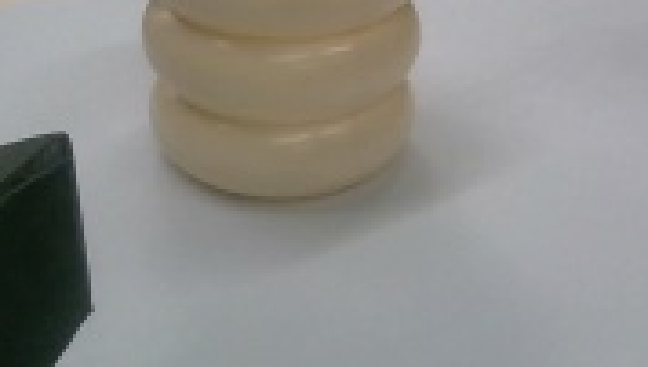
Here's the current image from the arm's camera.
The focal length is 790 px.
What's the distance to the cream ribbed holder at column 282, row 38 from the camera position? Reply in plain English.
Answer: The cream ribbed holder at column 282, row 38 sits 10.0 inches from the camera.
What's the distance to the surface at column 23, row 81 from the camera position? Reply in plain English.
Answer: The surface at column 23, row 81 sits 14.2 inches from the camera.
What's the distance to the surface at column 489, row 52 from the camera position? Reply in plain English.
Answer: The surface at column 489, row 52 sits 15.5 inches from the camera.
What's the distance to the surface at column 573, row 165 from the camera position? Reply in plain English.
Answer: The surface at column 573, row 165 sits 12.3 inches from the camera.
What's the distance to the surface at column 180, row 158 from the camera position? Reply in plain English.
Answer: The surface at column 180, row 158 sits 11.6 inches from the camera.
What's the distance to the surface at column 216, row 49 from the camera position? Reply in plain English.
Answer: The surface at column 216, row 49 sits 10.2 inches from the camera.
